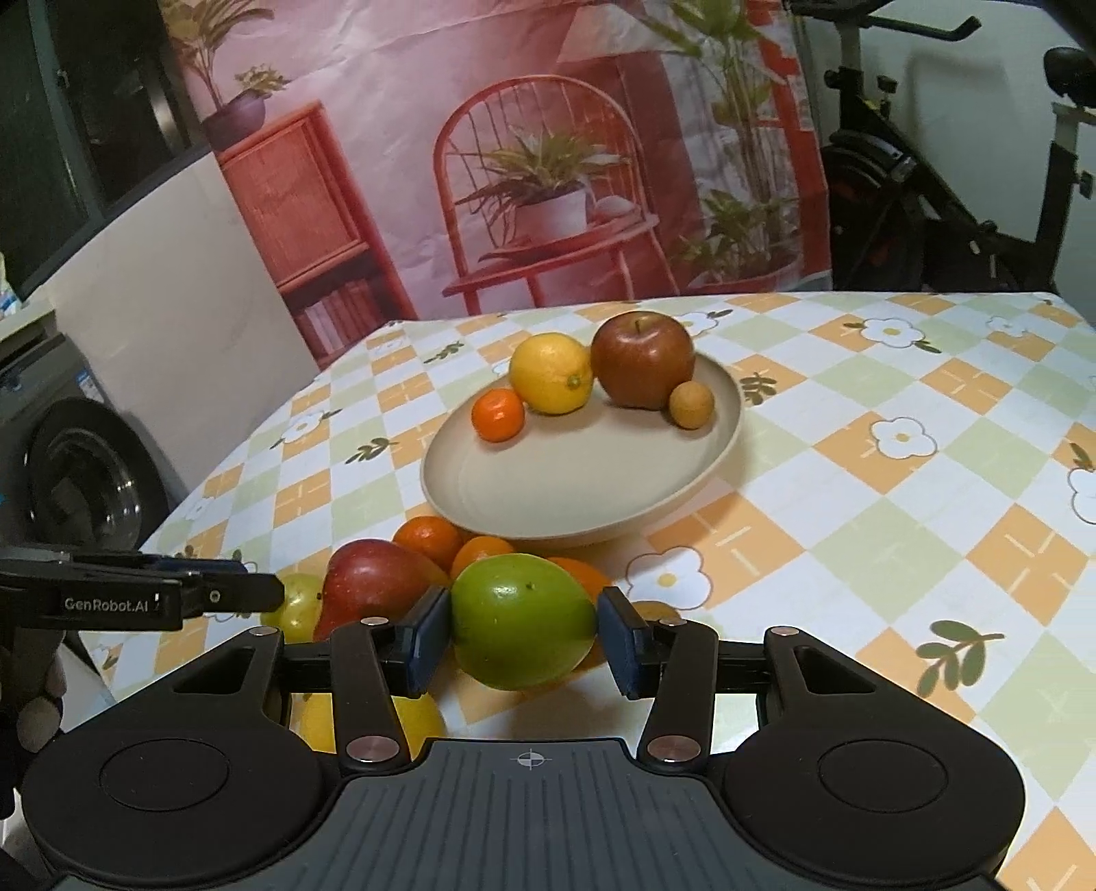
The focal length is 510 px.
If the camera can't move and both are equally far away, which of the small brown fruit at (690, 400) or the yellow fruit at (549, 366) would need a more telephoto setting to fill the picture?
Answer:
the small brown fruit
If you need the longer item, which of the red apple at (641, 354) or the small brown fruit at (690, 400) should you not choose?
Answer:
the small brown fruit
